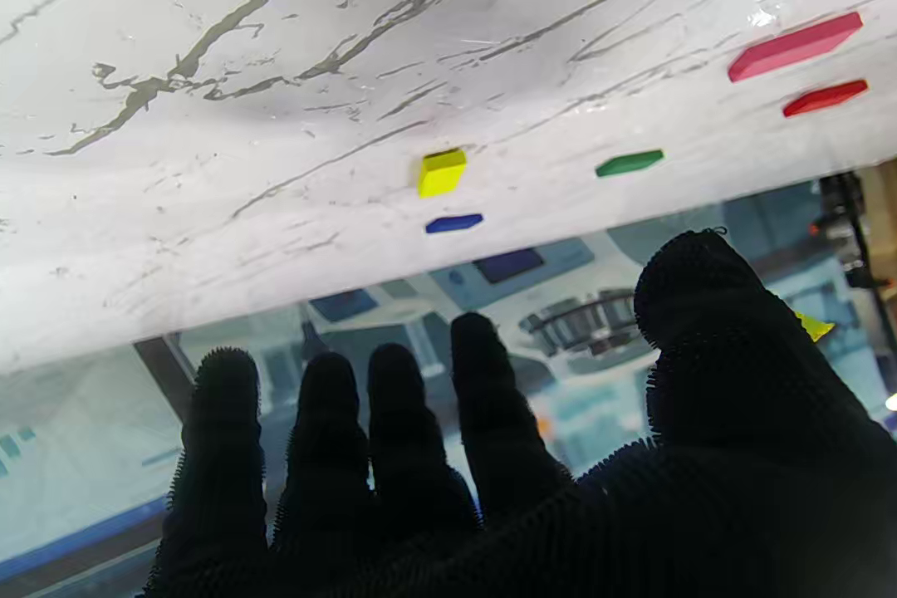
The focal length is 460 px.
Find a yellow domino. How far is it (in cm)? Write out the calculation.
Pixel: (440, 171)
Opposite edges: (418, 179), (465, 167)
Apparent span = √((465 − 418)² + (179 − 167)²) = 49 px
True span ≈ 2.2 cm
Distance from the camera = focal length × true span ÷ apparent span = 460 × 2.2 ÷ 49 = 20.7 cm
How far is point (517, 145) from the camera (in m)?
0.21
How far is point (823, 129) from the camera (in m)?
0.35
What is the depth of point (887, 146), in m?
0.50
